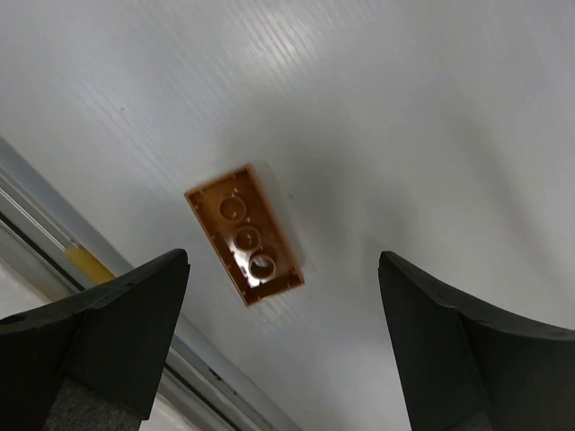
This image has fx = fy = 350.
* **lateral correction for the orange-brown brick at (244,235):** left
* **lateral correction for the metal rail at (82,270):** left
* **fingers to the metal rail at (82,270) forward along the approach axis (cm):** 1.0
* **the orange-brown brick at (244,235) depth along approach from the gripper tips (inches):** 0.7
